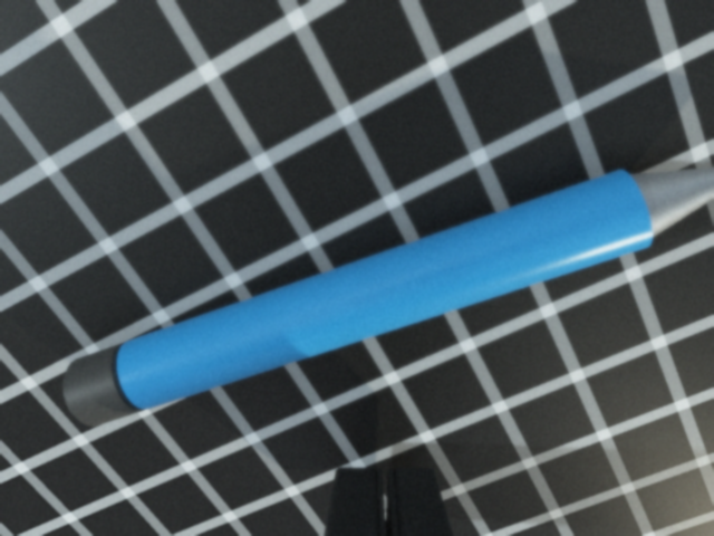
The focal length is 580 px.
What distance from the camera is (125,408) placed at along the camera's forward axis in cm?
8.7

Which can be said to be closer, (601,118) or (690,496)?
(601,118)

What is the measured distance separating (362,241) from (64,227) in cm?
4.5

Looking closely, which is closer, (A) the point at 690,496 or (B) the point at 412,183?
(B) the point at 412,183

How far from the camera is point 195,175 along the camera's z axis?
8.3 centimetres

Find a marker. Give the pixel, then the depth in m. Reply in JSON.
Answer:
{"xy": [386, 292], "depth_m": 0.079}

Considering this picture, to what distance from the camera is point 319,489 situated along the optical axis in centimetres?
10.7

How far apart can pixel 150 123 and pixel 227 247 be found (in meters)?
0.021

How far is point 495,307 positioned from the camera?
91 millimetres

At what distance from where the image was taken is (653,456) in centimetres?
10.3

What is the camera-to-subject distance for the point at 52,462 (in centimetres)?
10.5

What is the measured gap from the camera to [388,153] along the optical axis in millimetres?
82

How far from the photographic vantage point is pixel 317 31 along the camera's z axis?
0.247ft

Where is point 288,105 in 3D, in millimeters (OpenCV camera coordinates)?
(-9, -22, 79)

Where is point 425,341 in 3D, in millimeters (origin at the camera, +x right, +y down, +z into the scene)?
(11, 12, 94)

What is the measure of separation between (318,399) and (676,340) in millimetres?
60

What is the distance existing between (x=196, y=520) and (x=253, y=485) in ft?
0.048
